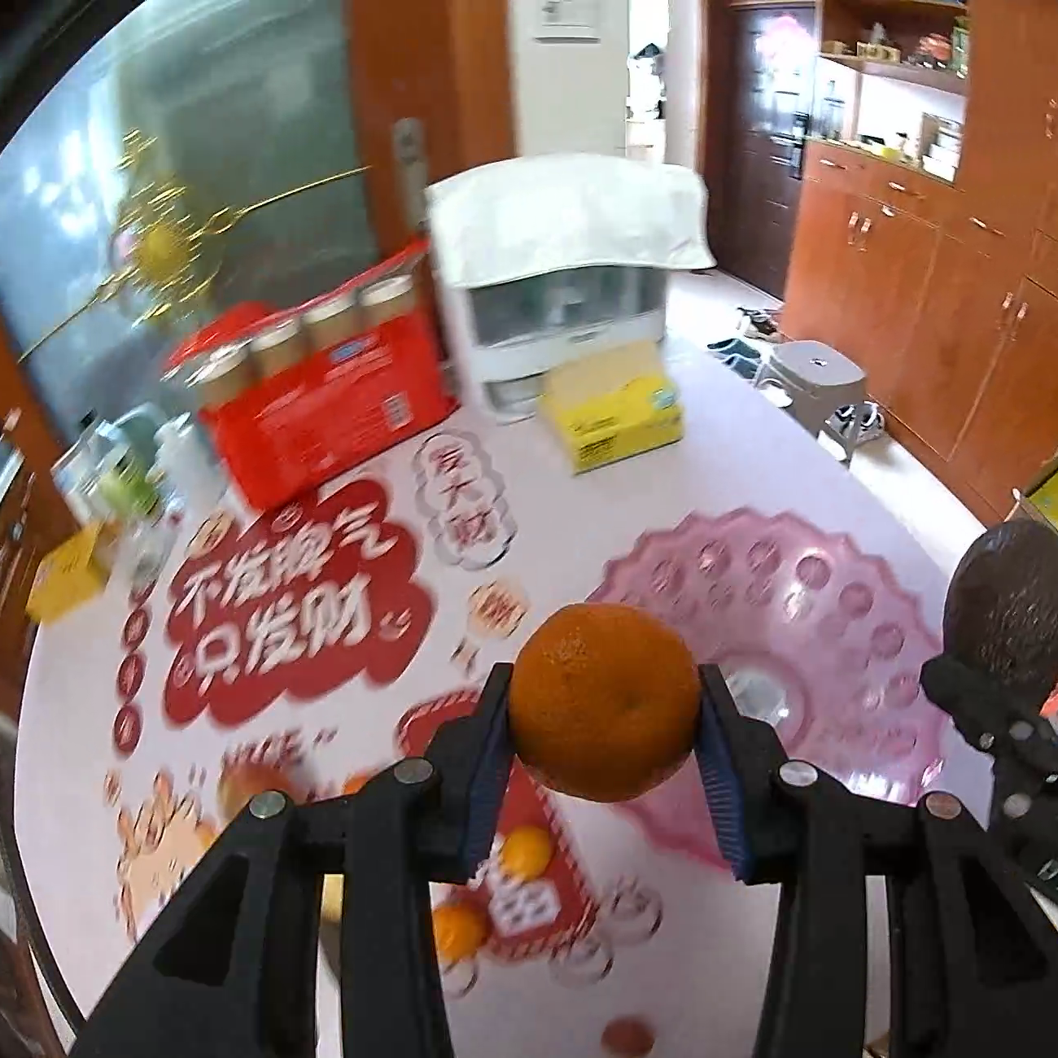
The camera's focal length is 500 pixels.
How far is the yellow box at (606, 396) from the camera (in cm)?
54.6
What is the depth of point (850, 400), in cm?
129.0
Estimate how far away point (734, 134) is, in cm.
216.4
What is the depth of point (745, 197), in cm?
239.2
